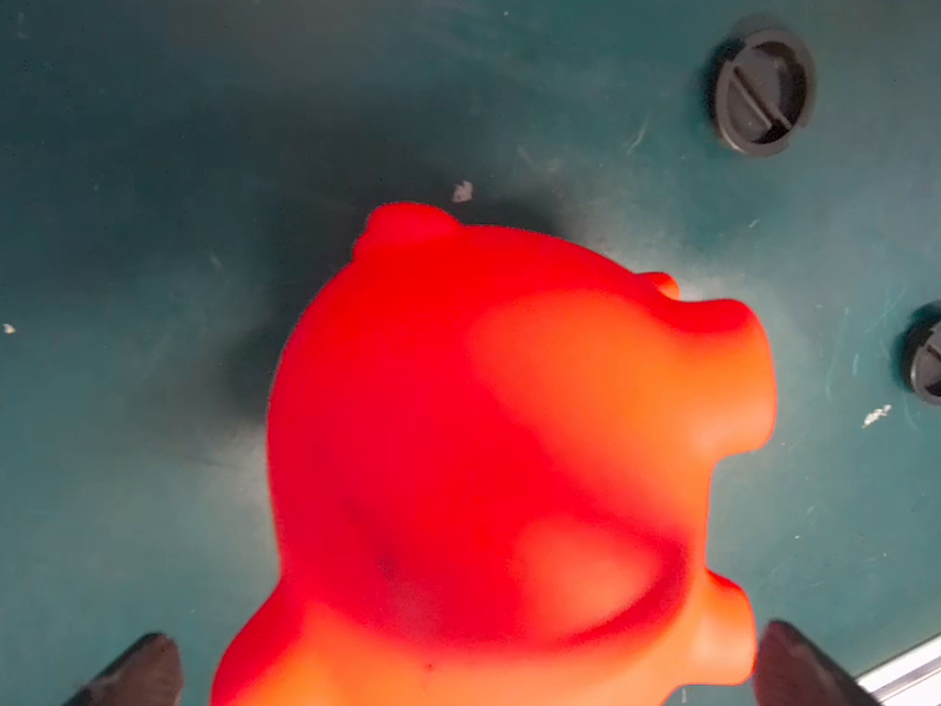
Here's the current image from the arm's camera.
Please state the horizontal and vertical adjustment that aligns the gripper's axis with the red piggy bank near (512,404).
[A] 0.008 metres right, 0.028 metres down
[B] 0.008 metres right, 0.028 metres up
B

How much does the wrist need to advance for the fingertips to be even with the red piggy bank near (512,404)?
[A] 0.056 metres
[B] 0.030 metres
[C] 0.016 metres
C

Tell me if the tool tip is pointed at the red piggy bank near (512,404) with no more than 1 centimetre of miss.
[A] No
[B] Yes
A

